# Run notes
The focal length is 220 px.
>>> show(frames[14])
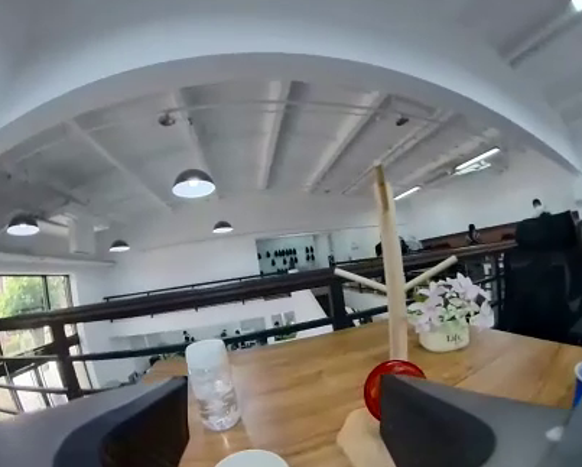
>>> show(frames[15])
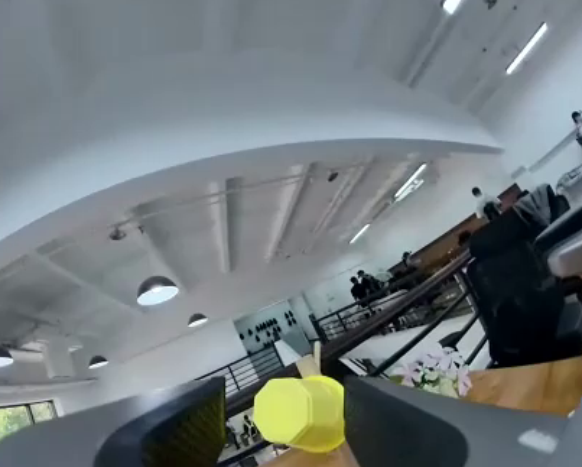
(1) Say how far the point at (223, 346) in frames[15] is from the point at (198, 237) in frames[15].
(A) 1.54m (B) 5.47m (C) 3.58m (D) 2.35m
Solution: C
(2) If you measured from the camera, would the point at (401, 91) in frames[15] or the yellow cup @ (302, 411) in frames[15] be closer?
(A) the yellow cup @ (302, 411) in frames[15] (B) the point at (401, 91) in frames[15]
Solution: A
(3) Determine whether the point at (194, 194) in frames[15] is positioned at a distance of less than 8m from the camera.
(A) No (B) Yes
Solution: B
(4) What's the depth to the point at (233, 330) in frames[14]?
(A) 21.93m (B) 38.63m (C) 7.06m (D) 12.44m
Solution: C
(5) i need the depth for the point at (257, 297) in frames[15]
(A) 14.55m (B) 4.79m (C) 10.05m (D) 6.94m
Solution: D
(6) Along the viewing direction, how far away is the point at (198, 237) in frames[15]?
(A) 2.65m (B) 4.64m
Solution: B
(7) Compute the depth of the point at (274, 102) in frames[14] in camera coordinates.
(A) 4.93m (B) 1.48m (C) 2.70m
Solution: C
